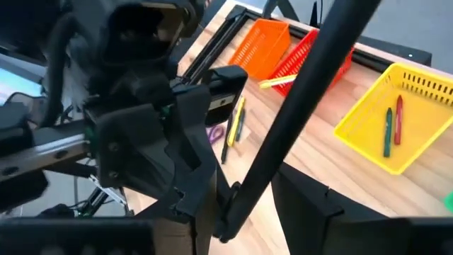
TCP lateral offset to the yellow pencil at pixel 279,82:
10.8 centimetres right.
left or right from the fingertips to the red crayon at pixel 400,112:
Right.
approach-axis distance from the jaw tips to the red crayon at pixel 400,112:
27.1 centimetres.
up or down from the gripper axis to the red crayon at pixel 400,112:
Down.
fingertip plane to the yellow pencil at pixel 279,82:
40.4 centimetres.
